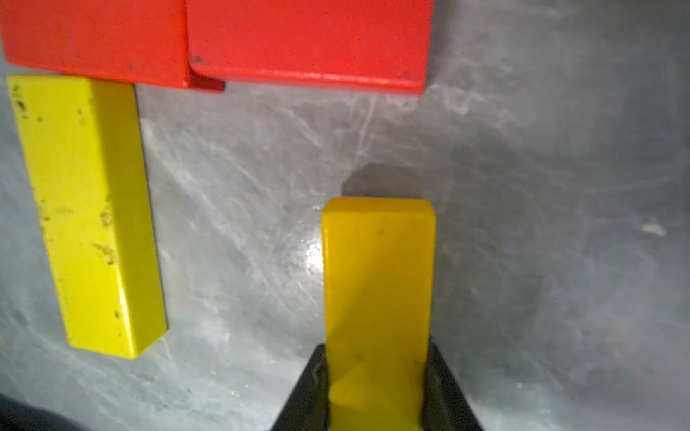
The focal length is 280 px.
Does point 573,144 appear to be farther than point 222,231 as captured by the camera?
No

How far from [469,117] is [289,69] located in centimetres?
4.9

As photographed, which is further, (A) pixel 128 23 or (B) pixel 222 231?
(B) pixel 222 231

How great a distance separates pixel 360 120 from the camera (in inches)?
3.18

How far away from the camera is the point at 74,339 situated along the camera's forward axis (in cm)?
11.2

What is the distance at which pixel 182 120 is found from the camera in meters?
0.094

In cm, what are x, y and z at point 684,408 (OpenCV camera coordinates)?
(10.6, 5.7, 8.2)

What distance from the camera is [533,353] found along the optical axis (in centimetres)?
8.8

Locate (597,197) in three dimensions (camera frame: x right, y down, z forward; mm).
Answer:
(70, -5, 72)

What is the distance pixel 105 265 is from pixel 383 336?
94 mm

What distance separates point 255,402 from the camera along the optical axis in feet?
0.399

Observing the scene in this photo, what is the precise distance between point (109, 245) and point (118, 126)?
0.036m

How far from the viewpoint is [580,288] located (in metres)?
0.079

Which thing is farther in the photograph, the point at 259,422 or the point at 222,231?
the point at 259,422

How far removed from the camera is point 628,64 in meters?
0.062

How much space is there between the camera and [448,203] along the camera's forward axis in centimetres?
8.2

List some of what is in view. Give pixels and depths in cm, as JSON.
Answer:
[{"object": "outer red block", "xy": [310, 18], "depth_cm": 6.3}]

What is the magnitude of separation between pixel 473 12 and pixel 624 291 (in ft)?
0.282
